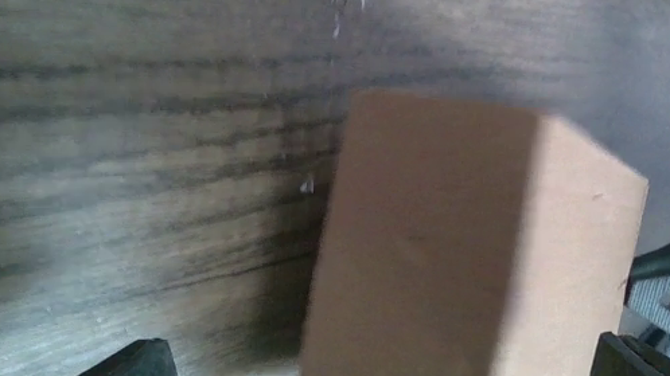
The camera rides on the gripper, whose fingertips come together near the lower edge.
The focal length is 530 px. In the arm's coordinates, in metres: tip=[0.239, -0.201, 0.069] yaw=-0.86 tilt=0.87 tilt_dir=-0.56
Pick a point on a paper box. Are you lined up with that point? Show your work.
Paper box: at (480, 231)
Spot straight below the gripper: (199, 278)
Error right in the picture ≈ 0.021 m
Error up in the picture ≈ 0.021 m
Picture right, in the arm's axes = (cos(yaw), sin(yaw)) = (cos(-0.86), sin(-0.86)) = (0.652, -0.758)
Picture up, in the arm's axes = (-sin(yaw), cos(yaw)) = (0.758, 0.652)
Move = error right × picture right + error up × picture up = 0.021 × (0.652, -0.758) + 0.021 × (0.758, 0.652) = (0.030, -0.002) m
New position = tip + move = (0.239, -0.201) + (0.030, -0.002) = (0.269, -0.203) m
Length of the move = √(0.030² + (-0.002)²) = 0.030 m
Lined up (within 0.02 m)? 0.030 ≥ 0.02, so no
